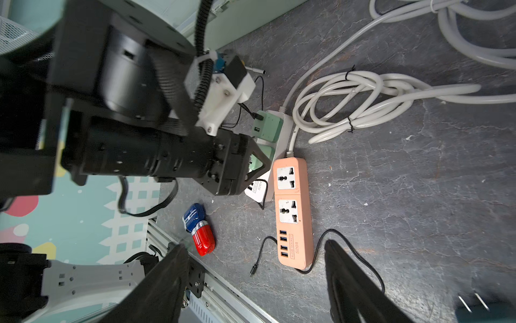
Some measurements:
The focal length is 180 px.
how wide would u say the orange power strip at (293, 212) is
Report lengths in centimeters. It measures about 5.6 cm.
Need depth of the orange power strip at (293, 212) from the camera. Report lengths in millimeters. Roughly 285 mm from the viewpoint.
